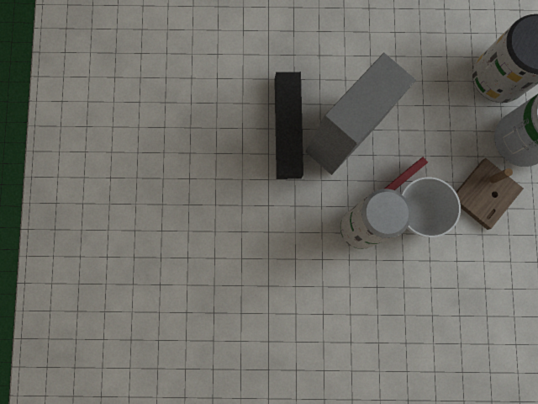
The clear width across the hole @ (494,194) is 0.8 cm.
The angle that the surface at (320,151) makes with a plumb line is 0 degrees.
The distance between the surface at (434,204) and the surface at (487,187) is 7.1 cm.
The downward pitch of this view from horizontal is 80 degrees.
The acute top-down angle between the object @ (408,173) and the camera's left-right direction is 40 degrees.
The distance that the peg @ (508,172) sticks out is 4.4 cm.
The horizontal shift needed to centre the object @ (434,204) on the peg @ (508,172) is 10.4 cm.
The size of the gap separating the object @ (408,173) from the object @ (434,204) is 0.7 cm.
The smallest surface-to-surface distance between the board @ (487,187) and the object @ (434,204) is 2.0 cm.
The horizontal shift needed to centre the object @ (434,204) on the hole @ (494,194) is 9.9 cm.
